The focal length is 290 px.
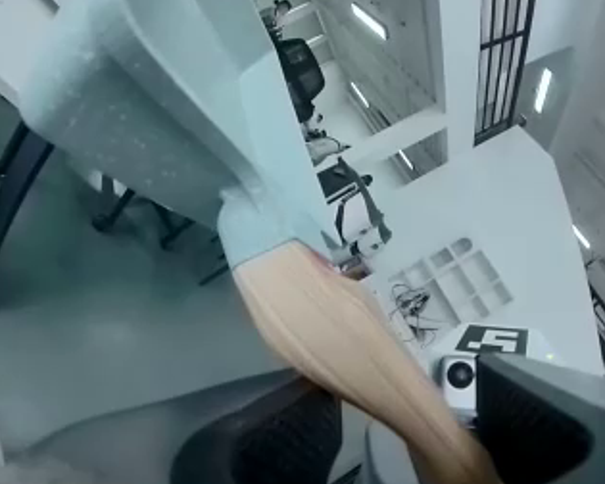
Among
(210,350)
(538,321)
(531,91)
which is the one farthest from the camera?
(531,91)

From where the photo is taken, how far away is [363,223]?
2587 millimetres

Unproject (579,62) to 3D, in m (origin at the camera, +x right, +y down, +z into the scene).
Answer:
(3.746, -2.575, 2.363)

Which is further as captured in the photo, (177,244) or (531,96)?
(531,96)

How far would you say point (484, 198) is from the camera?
3085mm

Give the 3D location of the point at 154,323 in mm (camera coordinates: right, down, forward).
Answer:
(-723, 393, 1422)

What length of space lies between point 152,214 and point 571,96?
5511 millimetres

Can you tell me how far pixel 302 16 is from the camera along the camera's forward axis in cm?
533.9

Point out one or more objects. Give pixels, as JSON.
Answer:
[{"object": "handle", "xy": [356, 360]}, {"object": "pan", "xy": [156, 39]}]

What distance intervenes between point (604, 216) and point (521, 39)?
179.83 inches

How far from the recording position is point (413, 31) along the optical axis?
276.5 cm

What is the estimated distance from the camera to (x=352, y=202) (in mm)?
2526

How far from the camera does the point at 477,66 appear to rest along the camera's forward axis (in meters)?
2.257

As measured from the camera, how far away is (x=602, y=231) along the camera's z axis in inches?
159.56

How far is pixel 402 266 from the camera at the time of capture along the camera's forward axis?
326.7 centimetres

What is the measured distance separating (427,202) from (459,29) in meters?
2.115

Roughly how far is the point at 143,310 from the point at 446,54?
3.003 metres

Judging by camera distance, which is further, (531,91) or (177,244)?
(531,91)
